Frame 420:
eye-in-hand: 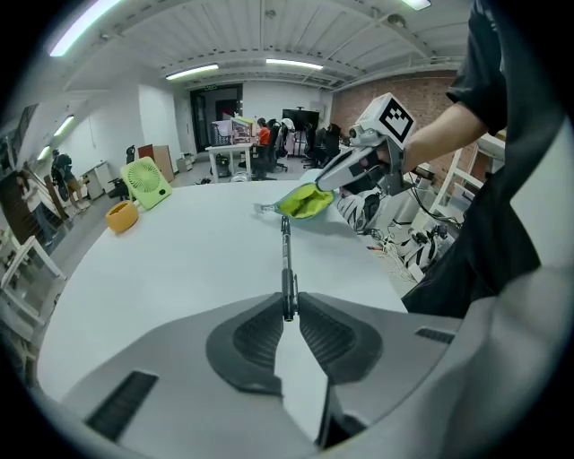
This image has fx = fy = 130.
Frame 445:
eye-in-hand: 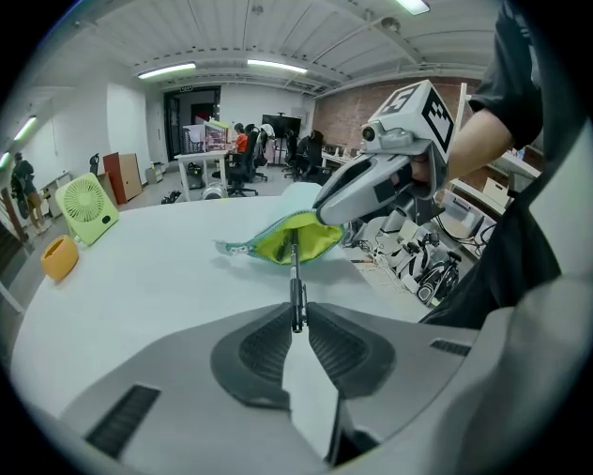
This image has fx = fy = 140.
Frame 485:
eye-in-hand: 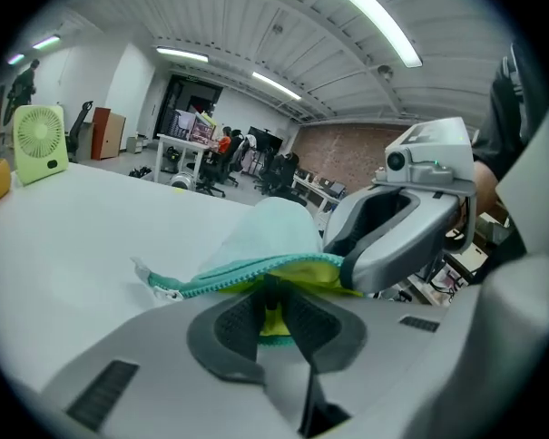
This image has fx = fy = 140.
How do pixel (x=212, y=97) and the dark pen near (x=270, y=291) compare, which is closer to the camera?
the dark pen near (x=270, y=291)
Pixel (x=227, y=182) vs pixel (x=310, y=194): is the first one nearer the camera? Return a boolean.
True
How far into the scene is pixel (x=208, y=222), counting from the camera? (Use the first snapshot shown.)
Its depth is about 28 centimetres.
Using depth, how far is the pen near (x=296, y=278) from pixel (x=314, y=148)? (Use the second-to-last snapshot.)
It's about 229 centimetres.
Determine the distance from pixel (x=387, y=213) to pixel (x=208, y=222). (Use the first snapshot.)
Just about 191 centimetres.
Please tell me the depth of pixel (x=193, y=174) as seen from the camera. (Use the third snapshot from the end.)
Pixel (x=193, y=174) sits about 289 centimetres away.
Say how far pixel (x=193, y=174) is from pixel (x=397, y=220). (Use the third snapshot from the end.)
Around 436 centimetres.
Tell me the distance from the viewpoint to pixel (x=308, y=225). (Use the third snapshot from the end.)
Somewhere near 29 centimetres.
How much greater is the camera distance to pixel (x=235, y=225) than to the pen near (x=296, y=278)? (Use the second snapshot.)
15 centimetres behind.
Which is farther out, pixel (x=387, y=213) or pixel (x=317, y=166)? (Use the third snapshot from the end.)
Pixel (x=317, y=166), by depth.
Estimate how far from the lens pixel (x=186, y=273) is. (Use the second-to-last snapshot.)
About 17 centimetres.
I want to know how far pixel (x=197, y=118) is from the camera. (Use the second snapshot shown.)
Approximately 124 centimetres.
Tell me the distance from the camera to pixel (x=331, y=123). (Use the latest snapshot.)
311 centimetres, roughly.
